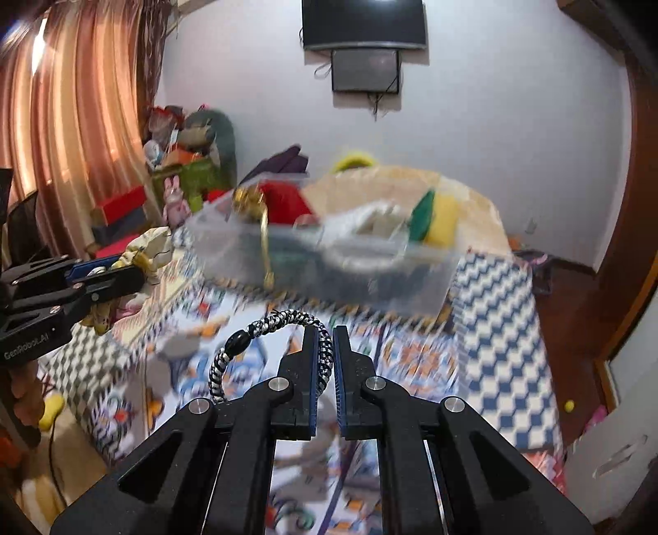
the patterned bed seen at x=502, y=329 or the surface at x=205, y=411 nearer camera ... surface at x=205, y=411
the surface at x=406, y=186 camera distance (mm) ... 753
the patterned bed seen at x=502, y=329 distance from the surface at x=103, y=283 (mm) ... 316
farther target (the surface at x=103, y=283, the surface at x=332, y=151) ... surface at x=332, y=151
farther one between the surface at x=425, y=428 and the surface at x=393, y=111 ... surface at x=393, y=111
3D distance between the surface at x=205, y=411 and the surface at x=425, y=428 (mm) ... 68
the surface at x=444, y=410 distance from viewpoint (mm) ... 63
